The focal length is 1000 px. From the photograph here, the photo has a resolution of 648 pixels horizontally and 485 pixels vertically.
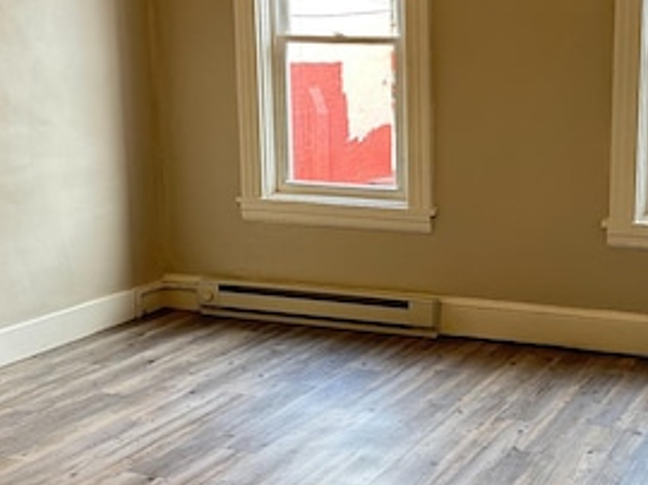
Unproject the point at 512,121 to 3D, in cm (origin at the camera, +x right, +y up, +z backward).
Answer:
(81, 53, -427)

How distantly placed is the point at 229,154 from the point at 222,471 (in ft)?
6.77

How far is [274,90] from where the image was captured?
16.1 feet

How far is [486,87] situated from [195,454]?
1966 mm

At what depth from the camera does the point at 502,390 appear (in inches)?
152

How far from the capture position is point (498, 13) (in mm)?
4198

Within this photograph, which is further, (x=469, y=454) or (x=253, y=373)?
(x=253, y=373)

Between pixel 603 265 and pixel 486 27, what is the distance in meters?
1.14

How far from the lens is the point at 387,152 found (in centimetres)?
469

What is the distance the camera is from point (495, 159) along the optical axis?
4.35m

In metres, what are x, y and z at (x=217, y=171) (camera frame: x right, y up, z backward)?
(-0.50, 0.35, -5.03)

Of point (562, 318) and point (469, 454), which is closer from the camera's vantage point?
point (469, 454)

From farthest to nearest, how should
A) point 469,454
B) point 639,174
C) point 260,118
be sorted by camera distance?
point 260,118 → point 639,174 → point 469,454

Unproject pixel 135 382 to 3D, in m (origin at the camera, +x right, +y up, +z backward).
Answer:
(-0.72, -0.55, -4.16)

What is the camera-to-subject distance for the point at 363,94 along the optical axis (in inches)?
185

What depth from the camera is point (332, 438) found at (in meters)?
3.48

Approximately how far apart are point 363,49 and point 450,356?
1.47 meters

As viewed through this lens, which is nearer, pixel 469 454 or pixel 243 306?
pixel 469 454

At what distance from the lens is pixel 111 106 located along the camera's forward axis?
4.87 meters

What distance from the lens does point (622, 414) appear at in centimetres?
353

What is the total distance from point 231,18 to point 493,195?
151cm

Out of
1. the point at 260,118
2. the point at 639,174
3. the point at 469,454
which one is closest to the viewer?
the point at 469,454

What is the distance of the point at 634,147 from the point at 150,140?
93.9 inches
